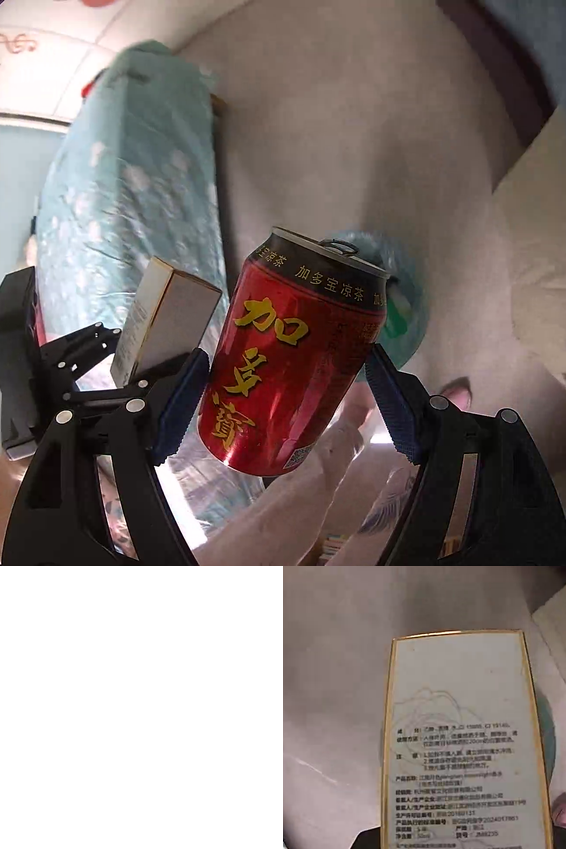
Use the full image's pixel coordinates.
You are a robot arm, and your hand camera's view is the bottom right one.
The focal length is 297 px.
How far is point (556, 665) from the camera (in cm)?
71.5
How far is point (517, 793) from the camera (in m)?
0.08
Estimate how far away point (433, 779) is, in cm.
8.4
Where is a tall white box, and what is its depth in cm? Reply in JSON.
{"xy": [463, 749], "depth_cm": 8.7}
